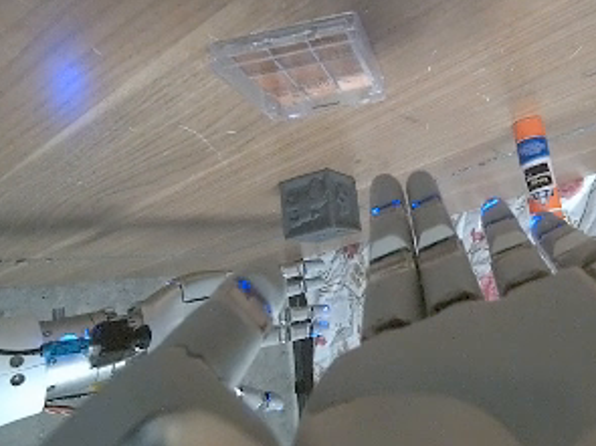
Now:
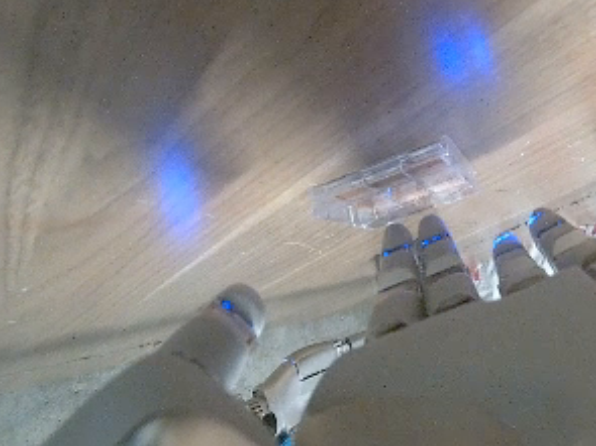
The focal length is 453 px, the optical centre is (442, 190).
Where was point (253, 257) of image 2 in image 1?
[144, 140]
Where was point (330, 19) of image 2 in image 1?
out of view
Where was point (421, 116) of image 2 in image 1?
out of view
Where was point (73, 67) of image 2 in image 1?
out of view
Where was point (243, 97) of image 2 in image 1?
out of view
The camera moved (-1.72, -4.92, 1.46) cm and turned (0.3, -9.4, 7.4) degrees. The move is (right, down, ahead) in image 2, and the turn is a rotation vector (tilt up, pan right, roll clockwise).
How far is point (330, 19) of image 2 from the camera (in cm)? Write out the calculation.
Same point in image 1: out of view, so can't triangulate
Estimated depth ≈ 10.7 cm
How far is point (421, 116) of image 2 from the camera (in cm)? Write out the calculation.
Same point in image 1: out of view, so can't triangulate
Estimated depth ≈ 17.2 cm
